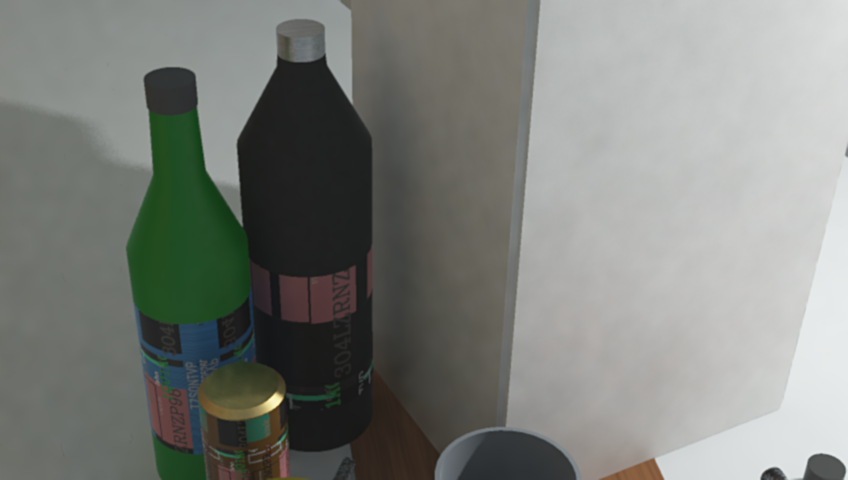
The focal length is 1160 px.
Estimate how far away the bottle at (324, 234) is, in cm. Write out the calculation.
Real size ~ 8.2 cm
Edge pixels: (247, 236), (371, 234)
Size in the image = sqrt((371 - 247)**2 + (236 - 234)**2) = 124 px
Distance = focal length * real size / size in the image = 1160 * 8.2 / 124 = 76.7 cm
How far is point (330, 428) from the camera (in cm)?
83.6
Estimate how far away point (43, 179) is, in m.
1.167
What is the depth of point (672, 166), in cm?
70.1
